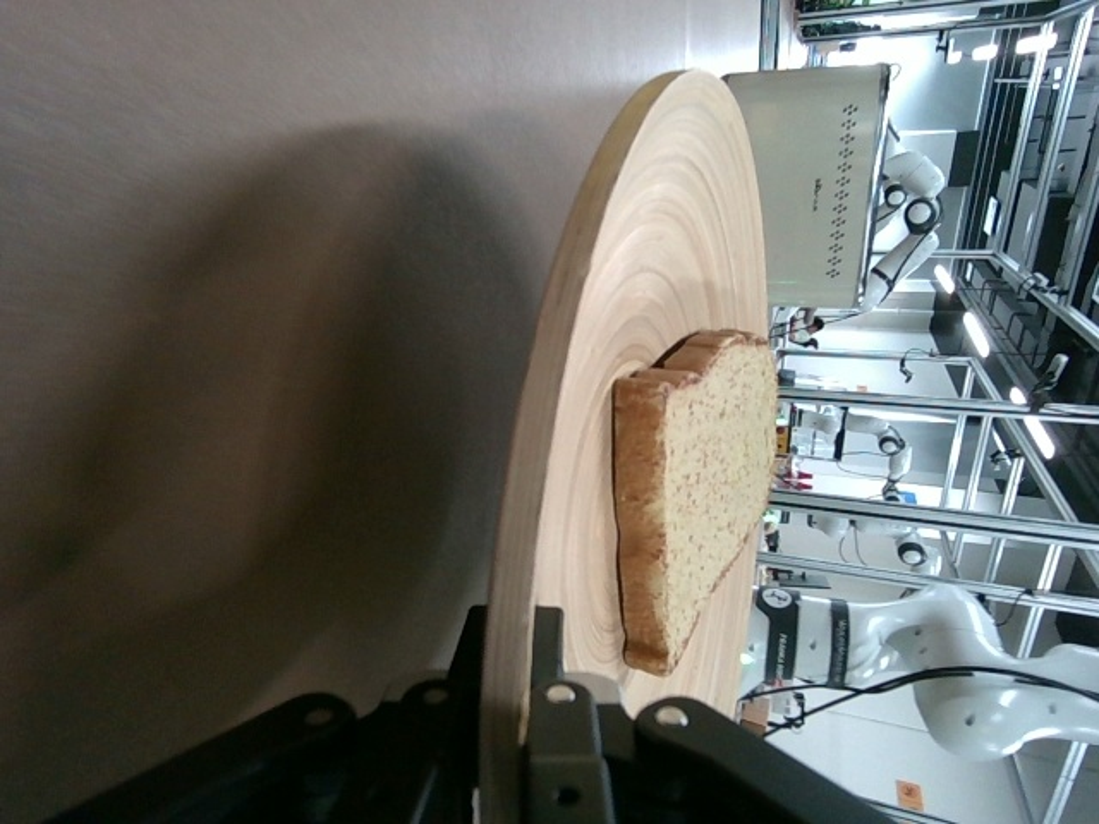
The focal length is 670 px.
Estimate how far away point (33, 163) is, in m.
0.100
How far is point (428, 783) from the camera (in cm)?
9.2
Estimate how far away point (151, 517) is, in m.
0.126
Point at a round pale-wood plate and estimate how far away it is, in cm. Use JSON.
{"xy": [658, 265], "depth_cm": 22.8}
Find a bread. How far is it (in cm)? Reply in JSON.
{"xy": [696, 412], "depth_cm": 23.7}
